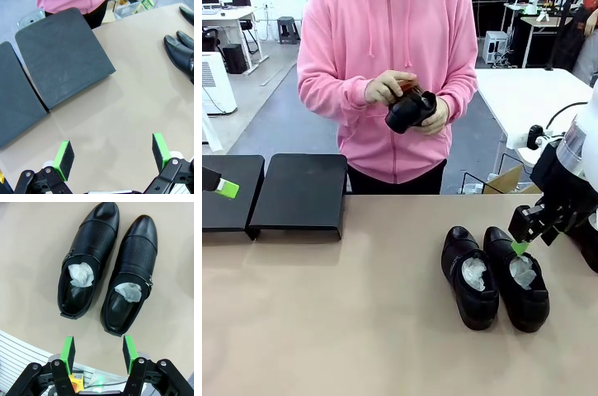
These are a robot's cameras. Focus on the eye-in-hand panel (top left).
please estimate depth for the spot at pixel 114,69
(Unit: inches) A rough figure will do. Its depth is about 16 in.
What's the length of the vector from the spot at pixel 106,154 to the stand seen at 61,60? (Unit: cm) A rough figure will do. Best guess: 29 cm.
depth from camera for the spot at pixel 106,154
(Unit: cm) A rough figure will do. 40 cm, roughly.
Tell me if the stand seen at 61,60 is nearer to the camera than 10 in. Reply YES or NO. NO.
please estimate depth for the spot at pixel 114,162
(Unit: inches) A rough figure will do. Somewhere near 15 in.
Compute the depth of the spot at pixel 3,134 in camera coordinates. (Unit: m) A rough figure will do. It's roughly 0.33 m from the lens.
